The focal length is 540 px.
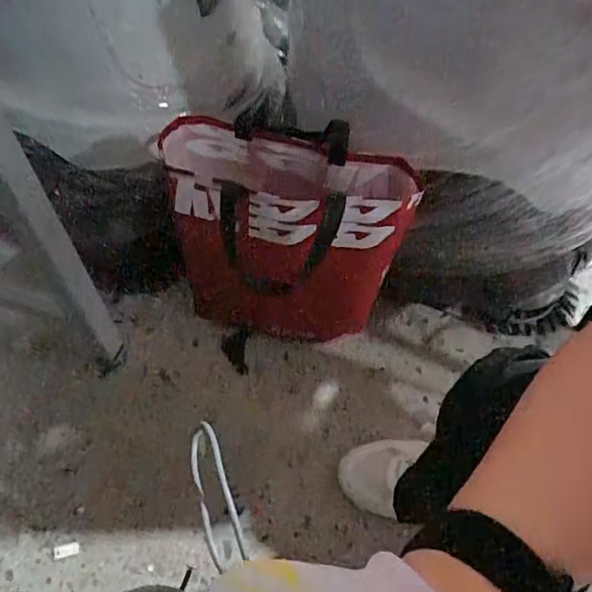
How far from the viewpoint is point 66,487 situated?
2.603 feet

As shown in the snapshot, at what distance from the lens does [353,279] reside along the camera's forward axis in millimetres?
825

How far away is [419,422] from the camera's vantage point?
82.4 centimetres

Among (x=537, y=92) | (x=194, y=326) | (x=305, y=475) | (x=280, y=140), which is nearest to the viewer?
(x=537, y=92)

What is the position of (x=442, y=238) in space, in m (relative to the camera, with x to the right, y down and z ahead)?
(0.210, -0.082, 0.775)

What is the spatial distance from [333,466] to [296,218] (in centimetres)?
36.5

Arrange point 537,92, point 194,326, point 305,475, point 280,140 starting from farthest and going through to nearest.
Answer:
point 194,326 → point 305,475 → point 280,140 → point 537,92

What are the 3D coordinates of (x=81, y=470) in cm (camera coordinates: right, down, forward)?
(-31.9, 26.0, 80.8)

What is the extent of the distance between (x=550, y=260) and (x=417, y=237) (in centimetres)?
21.1

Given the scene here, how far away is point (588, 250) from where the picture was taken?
0.925 meters

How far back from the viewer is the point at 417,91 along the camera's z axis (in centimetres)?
53.8

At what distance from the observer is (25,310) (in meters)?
0.914

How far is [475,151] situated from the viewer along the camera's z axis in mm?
703

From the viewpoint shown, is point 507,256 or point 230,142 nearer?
point 230,142

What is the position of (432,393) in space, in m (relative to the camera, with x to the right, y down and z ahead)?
(0.214, 0.153, 0.852)

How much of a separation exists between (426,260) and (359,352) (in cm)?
18.2

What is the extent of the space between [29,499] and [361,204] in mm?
626

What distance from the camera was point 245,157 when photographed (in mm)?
729

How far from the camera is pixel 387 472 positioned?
0.731m

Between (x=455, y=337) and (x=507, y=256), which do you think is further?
(x=455, y=337)

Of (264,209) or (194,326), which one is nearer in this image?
(264,209)

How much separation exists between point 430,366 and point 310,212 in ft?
1.212

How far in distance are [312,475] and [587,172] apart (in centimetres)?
56.1
